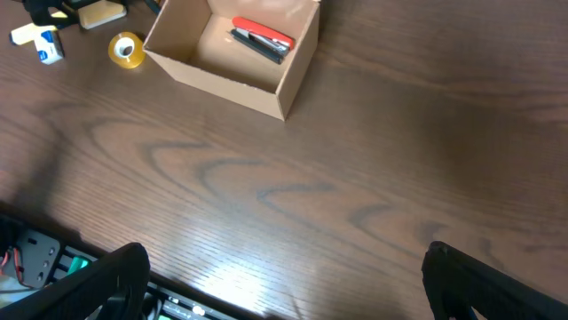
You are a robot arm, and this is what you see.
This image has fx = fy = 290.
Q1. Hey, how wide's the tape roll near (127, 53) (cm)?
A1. 5.8 centimeters

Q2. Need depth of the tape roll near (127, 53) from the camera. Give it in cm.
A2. 47.6 centimeters

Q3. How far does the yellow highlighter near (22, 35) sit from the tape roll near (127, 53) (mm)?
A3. 195 millimeters

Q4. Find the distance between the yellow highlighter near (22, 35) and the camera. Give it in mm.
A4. 493 millimeters

